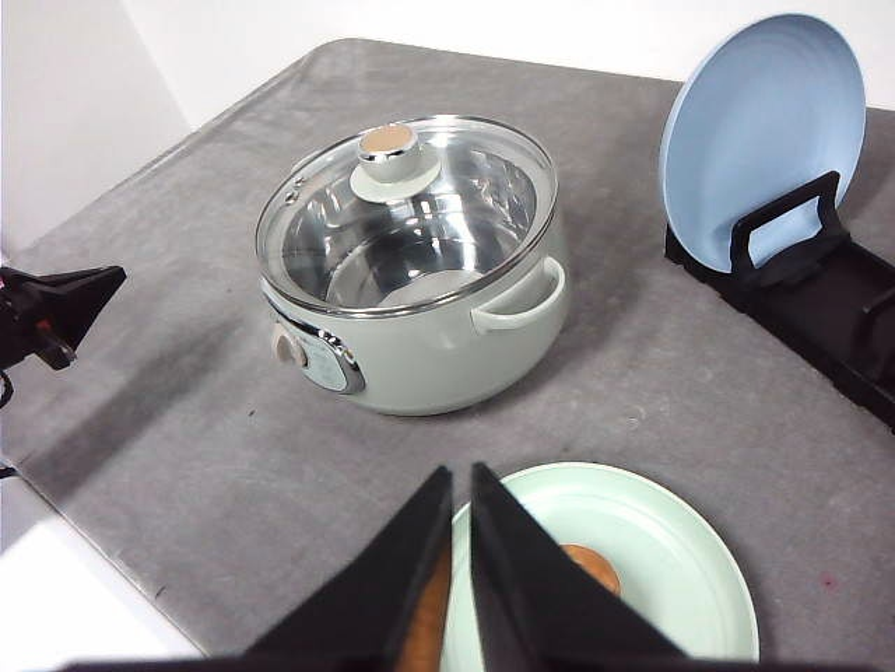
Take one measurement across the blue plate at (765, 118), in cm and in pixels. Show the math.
Actual size ≈ 19.2 cm
Edge pixels: (663, 197), (859, 71)
Apparent size = √((859 − 663)² + (197 − 71)²) = 233 px
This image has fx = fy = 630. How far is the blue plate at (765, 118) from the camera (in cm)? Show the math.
Distance = focal length × actual size / apparent size = 630 × 19.2 / 233 = 51.9 cm
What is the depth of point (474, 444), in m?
0.494
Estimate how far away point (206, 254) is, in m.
0.729
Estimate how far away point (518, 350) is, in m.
0.465
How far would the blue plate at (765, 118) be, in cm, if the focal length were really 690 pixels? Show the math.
Distance = focal length × actual size / apparent size = 690 × 19.2 / 233 = 56.9 cm
